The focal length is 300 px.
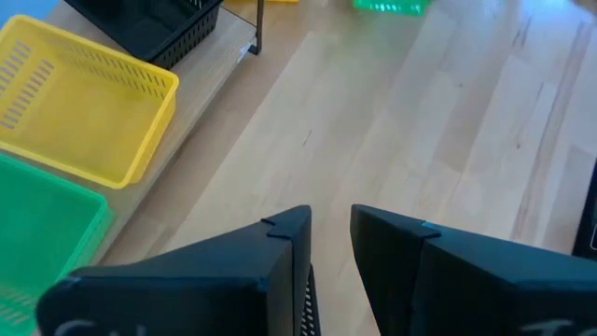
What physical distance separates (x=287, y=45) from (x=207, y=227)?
0.264 meters

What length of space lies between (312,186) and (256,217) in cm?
8.1

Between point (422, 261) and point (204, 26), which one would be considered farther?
point (204, 26)

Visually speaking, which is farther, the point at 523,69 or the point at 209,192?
the point at 523,69

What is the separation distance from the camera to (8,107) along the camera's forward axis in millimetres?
268

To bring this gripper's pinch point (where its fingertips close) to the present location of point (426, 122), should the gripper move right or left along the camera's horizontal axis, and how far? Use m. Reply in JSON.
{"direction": "right", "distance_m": 0.171}

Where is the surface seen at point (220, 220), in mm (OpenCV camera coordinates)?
(-94, 59, 353)

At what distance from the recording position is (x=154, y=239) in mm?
335

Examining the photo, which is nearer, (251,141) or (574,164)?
(251,141)

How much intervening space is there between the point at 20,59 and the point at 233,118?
203 mm

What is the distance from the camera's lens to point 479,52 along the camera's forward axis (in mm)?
478

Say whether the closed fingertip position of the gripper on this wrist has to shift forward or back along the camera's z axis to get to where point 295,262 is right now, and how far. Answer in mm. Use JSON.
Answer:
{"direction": "back", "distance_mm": 43}

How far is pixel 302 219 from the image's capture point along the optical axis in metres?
0.089

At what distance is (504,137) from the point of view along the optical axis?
17.86 inches

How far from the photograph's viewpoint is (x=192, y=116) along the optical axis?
12.88 inches

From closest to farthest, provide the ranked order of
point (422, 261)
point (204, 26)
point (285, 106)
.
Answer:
point (422, 261), point (204, 26), point (285, 106)

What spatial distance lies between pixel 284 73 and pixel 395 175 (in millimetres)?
205

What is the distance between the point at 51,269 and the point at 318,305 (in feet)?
0.873

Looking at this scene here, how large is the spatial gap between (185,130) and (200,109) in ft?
0.092

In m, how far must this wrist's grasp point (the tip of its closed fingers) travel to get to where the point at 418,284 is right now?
0.054

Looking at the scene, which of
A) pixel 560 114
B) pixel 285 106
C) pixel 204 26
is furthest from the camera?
pixel 560 114

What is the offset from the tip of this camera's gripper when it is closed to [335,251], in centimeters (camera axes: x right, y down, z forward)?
(3.2, 8.1, 26.2)

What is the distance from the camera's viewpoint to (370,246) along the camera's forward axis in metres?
0.079

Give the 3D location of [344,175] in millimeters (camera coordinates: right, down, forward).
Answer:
(57, 6, 394)

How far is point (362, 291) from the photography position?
0.367m

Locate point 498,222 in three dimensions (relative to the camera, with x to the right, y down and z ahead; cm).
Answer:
(27.9, 7.4, 42.3)

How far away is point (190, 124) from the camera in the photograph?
32.8 centimetres
